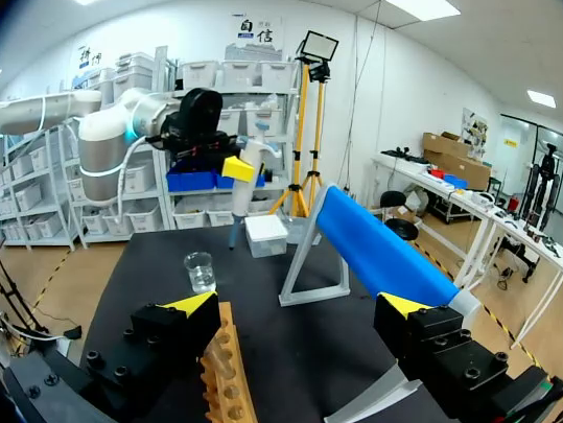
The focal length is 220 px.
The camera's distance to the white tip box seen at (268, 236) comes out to 2 ft.
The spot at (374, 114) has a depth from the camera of 8 ft.
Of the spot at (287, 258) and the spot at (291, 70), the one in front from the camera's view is the spot at (287, 258).
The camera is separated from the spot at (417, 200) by 8 ft.
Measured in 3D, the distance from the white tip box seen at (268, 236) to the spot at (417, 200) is 8 ft.
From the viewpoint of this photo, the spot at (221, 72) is 5 ft away.
